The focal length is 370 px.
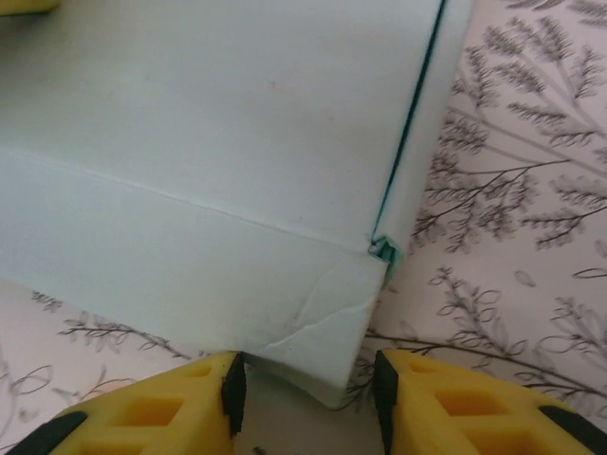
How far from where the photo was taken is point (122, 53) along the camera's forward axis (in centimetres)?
9.3

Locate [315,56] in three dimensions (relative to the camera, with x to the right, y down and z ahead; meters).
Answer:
(0.002, -0.042, 0.091)

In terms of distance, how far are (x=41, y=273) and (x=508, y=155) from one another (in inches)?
5.54

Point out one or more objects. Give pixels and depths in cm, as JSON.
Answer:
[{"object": "box", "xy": [210, 124], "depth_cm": 8.6}]

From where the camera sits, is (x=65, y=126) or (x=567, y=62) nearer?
(x=65, y=126)

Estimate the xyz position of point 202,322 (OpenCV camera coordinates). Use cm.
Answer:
(-2.6, 2.4, 9.1)

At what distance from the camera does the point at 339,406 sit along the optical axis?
0.310ft

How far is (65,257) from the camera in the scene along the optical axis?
0.310 feet

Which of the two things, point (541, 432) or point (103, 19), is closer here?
point (541, 432)

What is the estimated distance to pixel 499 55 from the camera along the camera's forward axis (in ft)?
0.425

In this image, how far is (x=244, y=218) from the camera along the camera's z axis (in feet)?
0.261

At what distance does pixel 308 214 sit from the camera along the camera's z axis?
7.8 centimetres

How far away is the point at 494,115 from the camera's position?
121 millimetres

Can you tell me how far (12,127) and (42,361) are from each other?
0.065 m

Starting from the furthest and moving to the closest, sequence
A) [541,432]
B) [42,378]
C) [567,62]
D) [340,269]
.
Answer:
[567,62] → [42,378] → [340,269] → [541,432]

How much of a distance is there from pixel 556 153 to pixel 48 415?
0.166 m

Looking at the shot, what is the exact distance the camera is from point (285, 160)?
8.3 centimetres

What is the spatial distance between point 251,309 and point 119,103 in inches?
2.29
